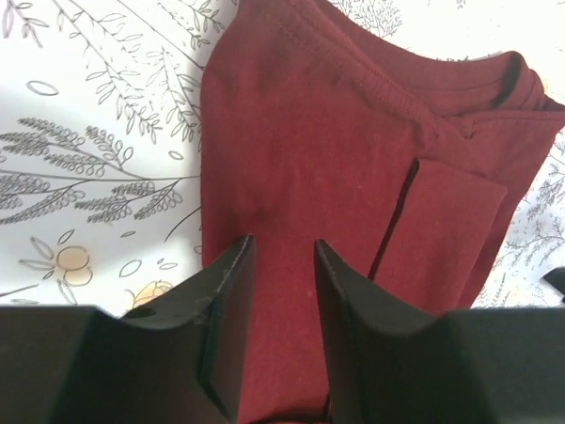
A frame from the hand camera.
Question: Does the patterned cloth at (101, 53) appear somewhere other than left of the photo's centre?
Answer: No.

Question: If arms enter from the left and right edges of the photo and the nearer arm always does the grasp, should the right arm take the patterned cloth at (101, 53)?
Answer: No.

